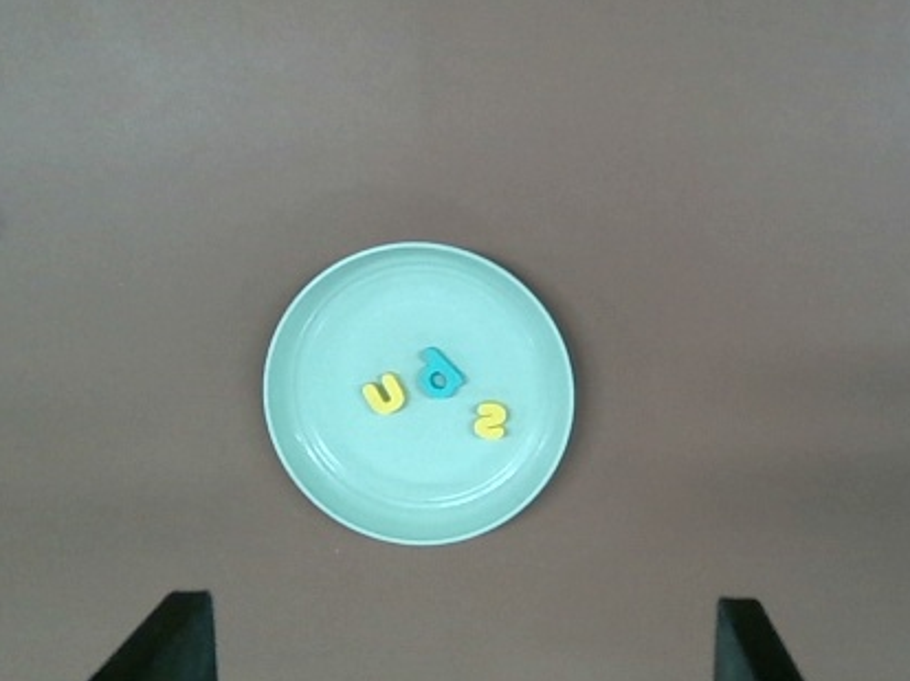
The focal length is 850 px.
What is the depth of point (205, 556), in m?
0.590
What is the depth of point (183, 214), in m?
0.556
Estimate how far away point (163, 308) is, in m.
0.565
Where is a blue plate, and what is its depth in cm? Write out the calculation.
Location: (414, 477)
Opposite edges: (264, 393), (572, 393)
Size in pixels = 572 - 264 = 308 px
True size ≈ 19.8 cm
Depth = focal length · true size / size in pixels = 850 · 19.8 / 308 = 54.6 cm
